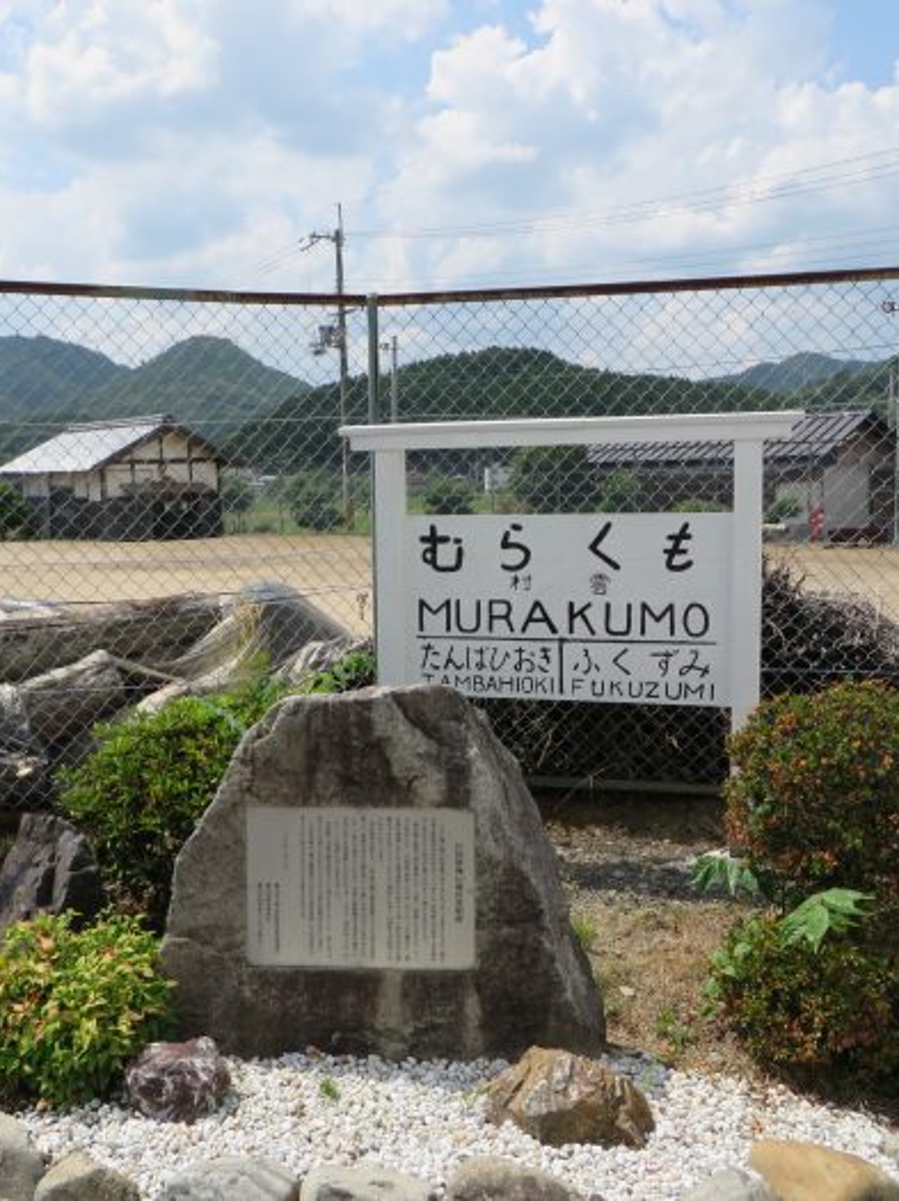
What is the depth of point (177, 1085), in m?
3.42
